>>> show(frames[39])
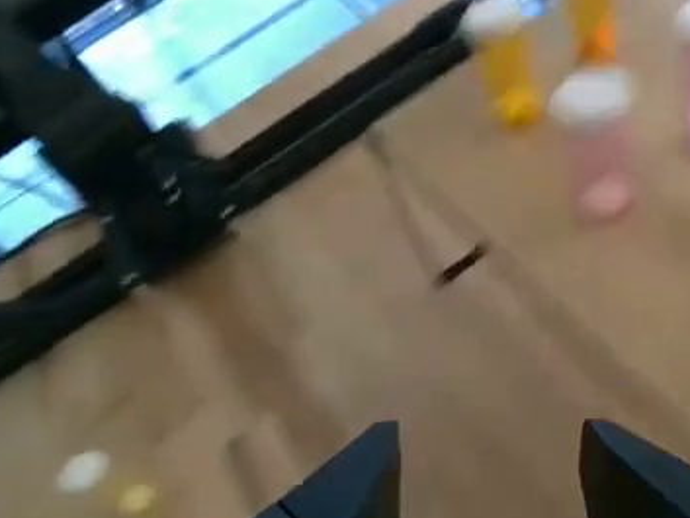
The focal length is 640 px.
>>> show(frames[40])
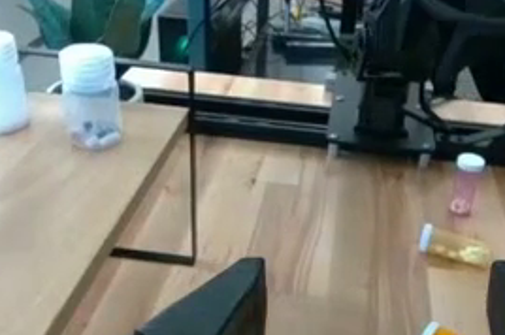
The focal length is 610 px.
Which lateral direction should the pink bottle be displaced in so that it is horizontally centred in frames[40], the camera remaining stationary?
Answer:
Left
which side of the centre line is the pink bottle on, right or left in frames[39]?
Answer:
Right
